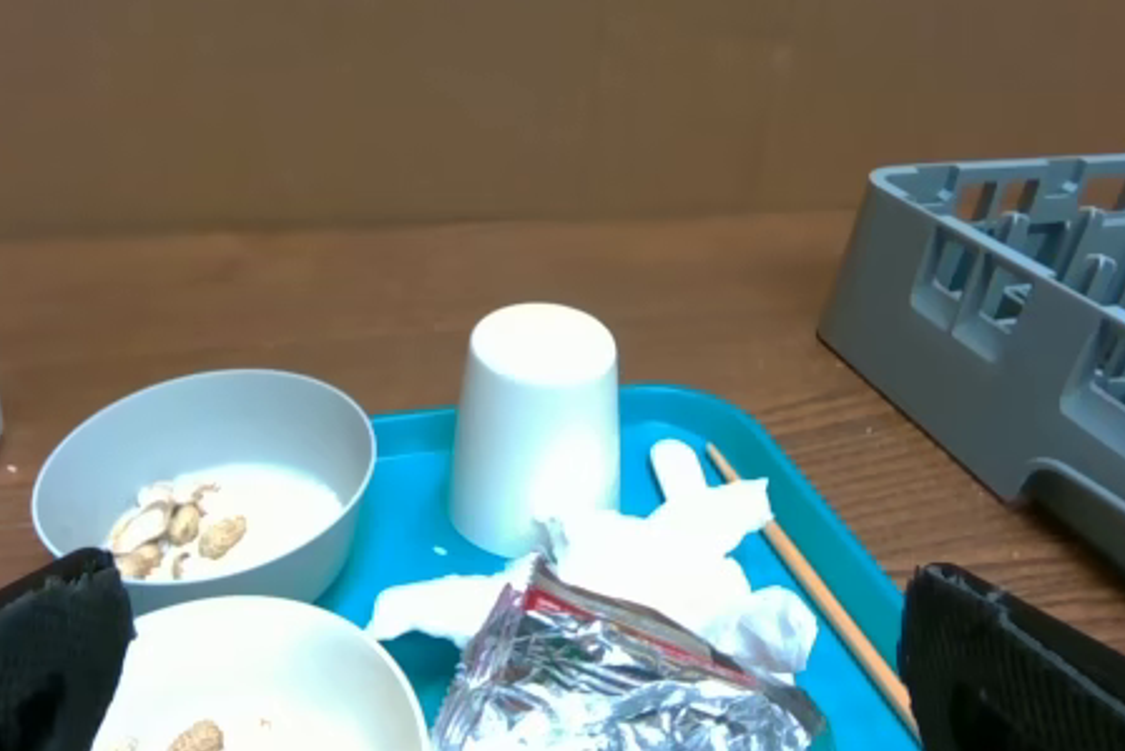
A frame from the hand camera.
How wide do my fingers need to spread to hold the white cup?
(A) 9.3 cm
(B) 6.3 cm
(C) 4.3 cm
B
